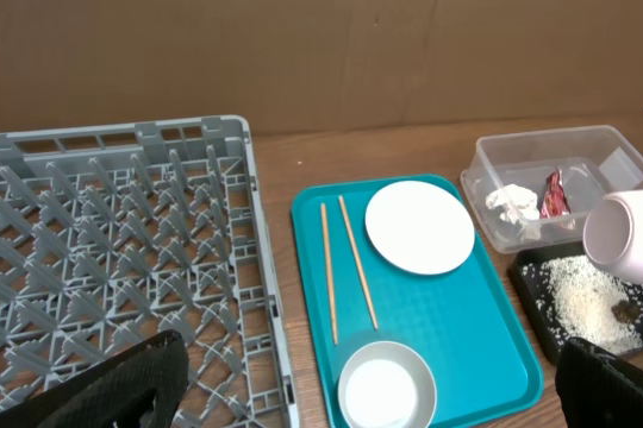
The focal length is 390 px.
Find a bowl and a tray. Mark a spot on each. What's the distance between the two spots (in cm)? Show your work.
Bowl: pixel (387, 384), depth ≈ 50.6 cm
Tray: pixel (445, 313), depth ≈ 58.4 cm
Offset across the image ≈ 11.7 cm
Depth offset = 58.4 - 50.6 = 7.8 cm
Total distance = √(offset across the image² + depth offset²) = √(11.7² + 7.8²) = 14.1 cm
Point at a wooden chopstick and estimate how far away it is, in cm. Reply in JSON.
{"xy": [363, 279], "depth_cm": 59.3}
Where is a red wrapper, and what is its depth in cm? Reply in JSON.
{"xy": [556, 203], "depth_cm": 70.8}
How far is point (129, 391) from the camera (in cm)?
7.3
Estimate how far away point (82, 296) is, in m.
0.488
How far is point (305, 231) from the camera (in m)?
0.631
